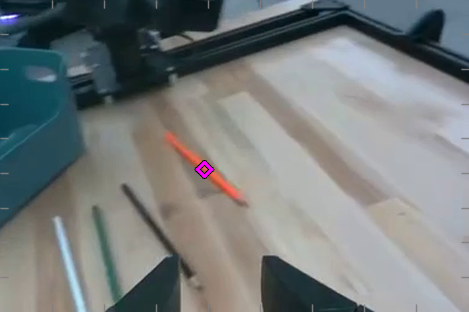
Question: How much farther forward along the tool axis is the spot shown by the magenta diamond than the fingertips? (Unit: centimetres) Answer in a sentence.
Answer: The fingertips would draw level with the spot shown by the magenta diamond after a forward move of 33.2 cm.

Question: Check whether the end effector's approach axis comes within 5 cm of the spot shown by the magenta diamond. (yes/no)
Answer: No.

